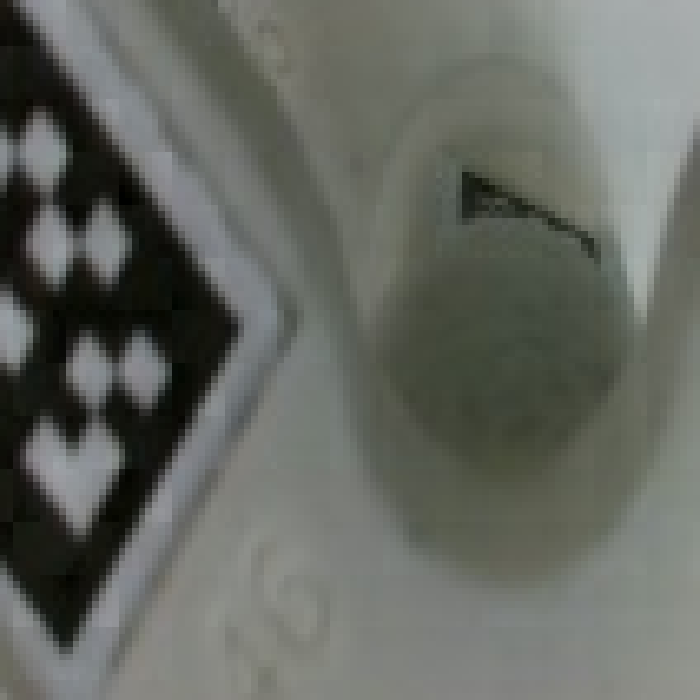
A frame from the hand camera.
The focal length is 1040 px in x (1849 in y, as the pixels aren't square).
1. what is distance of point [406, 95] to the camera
18.0 cm
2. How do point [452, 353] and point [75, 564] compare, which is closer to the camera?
point [75, 564]
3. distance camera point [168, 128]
7.0 cm
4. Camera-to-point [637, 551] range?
7.2 cm
